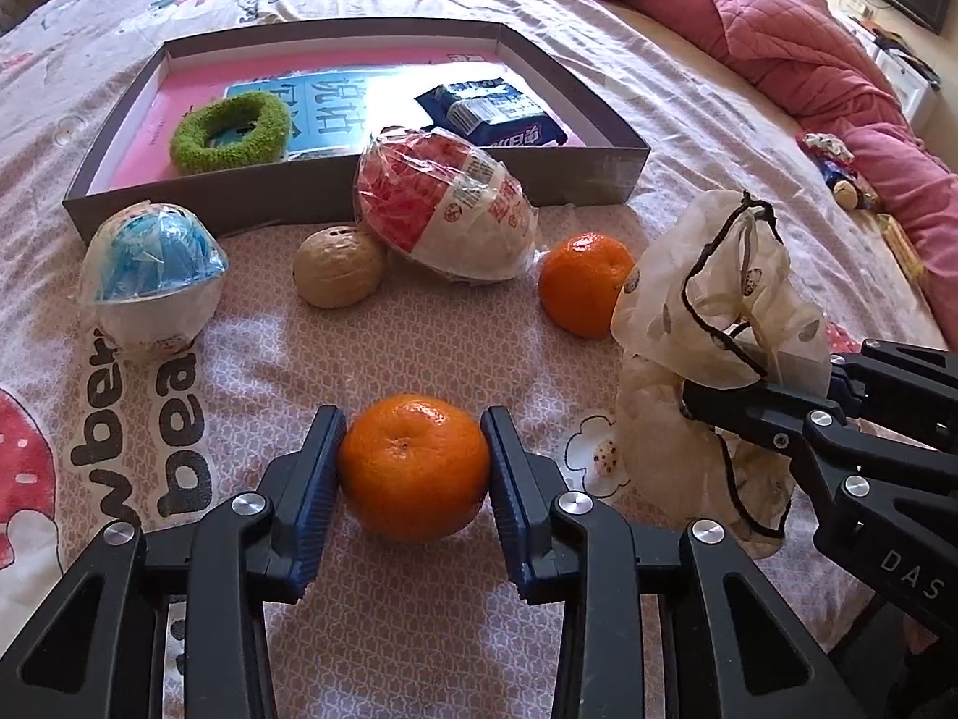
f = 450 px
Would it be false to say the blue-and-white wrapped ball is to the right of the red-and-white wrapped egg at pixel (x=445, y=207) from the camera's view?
yes

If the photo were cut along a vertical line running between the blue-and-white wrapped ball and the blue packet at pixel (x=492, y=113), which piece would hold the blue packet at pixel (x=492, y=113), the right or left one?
right

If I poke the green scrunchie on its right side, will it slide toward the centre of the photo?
no

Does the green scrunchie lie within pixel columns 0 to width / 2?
yes

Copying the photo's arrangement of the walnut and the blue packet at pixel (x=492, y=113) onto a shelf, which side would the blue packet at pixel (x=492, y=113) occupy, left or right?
right

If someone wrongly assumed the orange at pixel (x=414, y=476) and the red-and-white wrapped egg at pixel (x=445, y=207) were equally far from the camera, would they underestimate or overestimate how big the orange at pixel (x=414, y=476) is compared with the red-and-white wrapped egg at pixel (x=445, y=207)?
overestimate

